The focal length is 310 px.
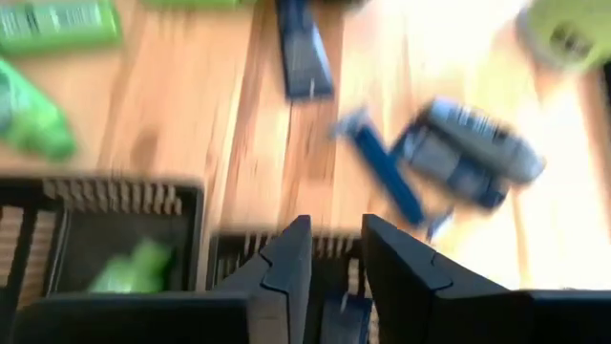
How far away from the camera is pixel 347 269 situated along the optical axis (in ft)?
0.783

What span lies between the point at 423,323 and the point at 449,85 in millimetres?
305

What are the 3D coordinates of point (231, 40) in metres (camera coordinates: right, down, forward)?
(-0.072, -0.118, 0.277)

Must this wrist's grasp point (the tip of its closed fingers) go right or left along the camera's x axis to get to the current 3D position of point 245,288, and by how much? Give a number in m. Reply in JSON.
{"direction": "left", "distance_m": 0.023}

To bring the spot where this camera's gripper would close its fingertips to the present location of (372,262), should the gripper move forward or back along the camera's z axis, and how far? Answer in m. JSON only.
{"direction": "back", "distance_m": 0.018}

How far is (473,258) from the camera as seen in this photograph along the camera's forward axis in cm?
27.3

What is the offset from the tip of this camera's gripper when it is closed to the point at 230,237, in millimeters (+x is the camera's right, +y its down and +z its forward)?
(-59, 21, 76)

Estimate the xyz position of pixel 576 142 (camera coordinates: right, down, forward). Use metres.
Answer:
(0.287, -0.032, 0.331)

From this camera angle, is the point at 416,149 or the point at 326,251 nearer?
the point at 326,251

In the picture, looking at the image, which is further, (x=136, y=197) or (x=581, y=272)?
(x=581, y=272)

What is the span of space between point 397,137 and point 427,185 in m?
0.052

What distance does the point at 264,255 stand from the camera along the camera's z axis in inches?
2.83

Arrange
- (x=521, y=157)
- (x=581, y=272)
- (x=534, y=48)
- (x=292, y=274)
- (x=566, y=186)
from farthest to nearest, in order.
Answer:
(x=534, y=48) → (x=566, y=186) → (x=581, y=272) → (x=521, y=157) → (x=292, y=274)

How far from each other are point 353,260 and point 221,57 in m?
0.204

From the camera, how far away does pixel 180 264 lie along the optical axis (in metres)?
0.214

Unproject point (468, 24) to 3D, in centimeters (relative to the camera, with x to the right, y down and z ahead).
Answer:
(17.6, -16.5, 34.3)

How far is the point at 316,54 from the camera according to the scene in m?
0.274

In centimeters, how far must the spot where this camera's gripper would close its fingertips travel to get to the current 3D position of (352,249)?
11.7

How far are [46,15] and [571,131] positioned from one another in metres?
0.496

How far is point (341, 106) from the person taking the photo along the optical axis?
0.284m

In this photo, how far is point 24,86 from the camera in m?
0.212

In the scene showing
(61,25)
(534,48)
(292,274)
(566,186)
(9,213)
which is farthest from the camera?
(534,48)

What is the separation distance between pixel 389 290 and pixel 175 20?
288 mm

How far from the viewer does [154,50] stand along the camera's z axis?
0.852ft

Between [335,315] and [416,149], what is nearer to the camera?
[335,315]

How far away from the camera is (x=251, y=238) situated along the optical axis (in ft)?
0.629
